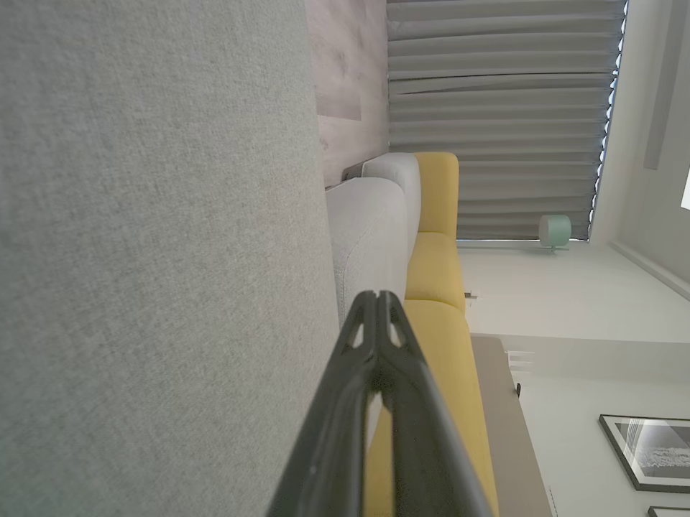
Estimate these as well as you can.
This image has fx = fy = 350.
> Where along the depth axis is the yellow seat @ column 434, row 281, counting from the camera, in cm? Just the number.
191.7
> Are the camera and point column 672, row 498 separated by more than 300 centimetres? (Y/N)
N
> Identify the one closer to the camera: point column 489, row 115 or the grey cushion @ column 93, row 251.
grey cushion @ column 93, row 251
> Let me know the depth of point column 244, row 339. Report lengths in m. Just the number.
0.206
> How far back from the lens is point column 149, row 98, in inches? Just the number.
5.7
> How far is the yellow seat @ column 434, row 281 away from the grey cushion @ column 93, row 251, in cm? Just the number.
189.0
